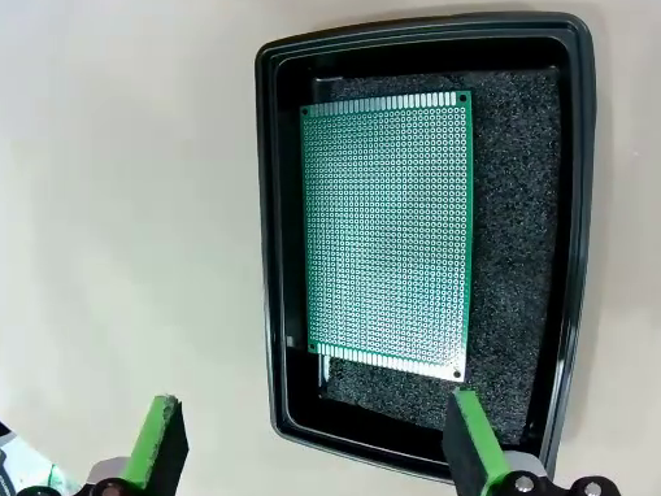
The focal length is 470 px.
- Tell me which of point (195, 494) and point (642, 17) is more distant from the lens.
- Point (195, 494)
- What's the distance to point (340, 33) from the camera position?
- 17.7 cm
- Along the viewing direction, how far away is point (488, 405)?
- 18.9 cm
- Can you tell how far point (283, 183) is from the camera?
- 20.6 cm
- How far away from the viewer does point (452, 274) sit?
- 19.0 cm
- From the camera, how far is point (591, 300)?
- 17.2 cm
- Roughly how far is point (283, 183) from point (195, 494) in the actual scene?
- 25.3 cm
